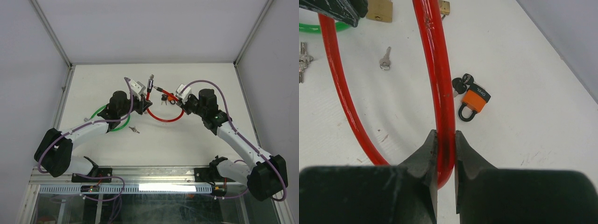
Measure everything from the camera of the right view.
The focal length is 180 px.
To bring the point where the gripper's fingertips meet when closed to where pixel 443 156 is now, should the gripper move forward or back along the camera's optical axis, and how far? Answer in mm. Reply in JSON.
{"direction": "back", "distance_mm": 25}

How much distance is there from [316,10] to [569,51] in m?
0.54

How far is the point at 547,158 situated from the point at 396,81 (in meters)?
0.34

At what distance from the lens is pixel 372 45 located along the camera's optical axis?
335 millimetres

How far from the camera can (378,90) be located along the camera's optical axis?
1.040 feet

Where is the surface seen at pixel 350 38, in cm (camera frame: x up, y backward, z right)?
(13.5, -32.6, -17.8)

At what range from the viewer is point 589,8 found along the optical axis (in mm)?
392

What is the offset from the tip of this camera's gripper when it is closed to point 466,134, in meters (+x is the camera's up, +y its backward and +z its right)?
(-0.022, -0.192, 0.034)

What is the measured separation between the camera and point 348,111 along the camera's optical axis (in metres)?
0.20

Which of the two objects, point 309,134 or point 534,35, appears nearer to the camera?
point 309,134

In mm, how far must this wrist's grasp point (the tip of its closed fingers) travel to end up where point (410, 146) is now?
175

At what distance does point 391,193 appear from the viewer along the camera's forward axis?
34 mm

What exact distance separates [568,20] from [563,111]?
8.64 inches

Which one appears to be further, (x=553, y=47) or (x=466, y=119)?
(x=553, y=47)

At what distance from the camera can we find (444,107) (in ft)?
0.38

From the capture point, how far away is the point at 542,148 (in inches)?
15.01

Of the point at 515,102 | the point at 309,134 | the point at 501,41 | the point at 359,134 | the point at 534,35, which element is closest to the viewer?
the point at 359,134

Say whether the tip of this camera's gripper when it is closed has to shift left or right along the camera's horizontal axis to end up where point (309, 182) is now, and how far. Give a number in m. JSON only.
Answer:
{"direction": "left", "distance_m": 0.024}

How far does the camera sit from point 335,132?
281 mm

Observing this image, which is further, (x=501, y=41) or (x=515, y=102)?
(x=501, y=41)

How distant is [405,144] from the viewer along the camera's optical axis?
30.6 centimetres

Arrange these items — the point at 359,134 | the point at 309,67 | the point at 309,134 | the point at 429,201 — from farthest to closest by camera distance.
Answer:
the point at 309,67
the point at 309,134
the point at 359,134
the point at 429,201

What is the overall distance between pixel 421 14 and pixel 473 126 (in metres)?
0.27

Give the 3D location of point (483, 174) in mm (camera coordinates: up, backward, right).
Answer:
(-14, -41, 8)

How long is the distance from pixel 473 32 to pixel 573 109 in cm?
30.1

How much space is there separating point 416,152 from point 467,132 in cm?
25.0

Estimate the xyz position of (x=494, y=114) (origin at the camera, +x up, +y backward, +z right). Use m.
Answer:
(-0.003, -0.370, 0.093)
